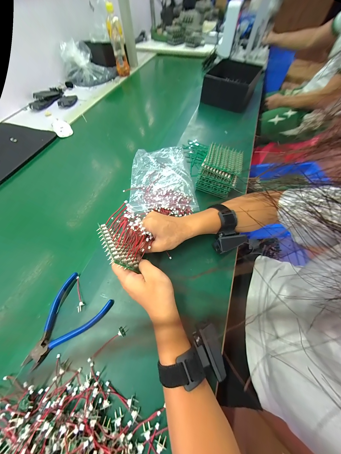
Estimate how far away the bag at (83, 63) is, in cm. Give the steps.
Edges: (63, 66), (115, 67)
Physical span across the view: about 26.5 cm
Span in pixels = sqrt((115 - 63)^2 + (67 - 66)^2) = 52 px
Focal length: about 150 px
Depth = focal length * physical span / span in pixels = 150 * 26.5 / 52 = 76.4 cm
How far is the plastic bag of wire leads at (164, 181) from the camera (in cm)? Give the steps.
Edges: (175, 146), (175, 216)
Physical span across the view: about 19.6 cm
Span in pixels = 216 - 146 = 70 px
Depth = focal length * physical span / span in pixels = 150 * 19.6 / 70 = 42.0 cm
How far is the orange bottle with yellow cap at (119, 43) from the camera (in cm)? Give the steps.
Edges: (108, 1), (126, 76)
Physical span across the view: about 39.0 cm
Span in pixels = sqrt((126 - 108)^2 + (76 - 1)^2) = 77 px
Depth = focal length * physical span / span in pixels = 150 * 39.0 / 77 = 76.0 cm
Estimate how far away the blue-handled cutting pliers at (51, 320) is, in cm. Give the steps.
Edges: (22, 365), (113, 300)
Physical span across the view: about 19.5 cm
Span in pixels = sqrt((113 - 22)^2 + (365 - 300)^2) = 112 px
Depth = focal length * physical span / span in pixels = 150 * 19.5 / 112 = 26.1 cm
